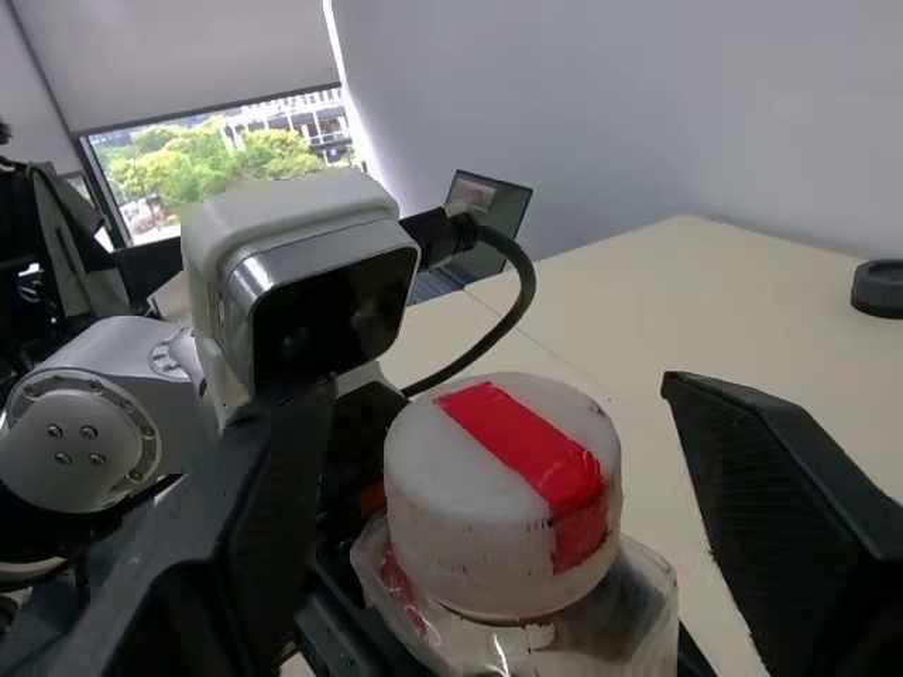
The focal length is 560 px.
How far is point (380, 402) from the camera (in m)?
0.147
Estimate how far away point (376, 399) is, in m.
0.147
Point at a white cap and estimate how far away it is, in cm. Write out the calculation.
Pixel: (502, 461)
Edges: (503, 374), (503, 619)
Span in pixels = 619 − 374 = 245 px
Physical span ≈ 3.7 cm
Depth = focal length × physical span ÷ span in pixels = 560 × 3.7 ÷ 245 = 8.5 cm
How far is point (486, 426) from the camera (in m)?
0.084
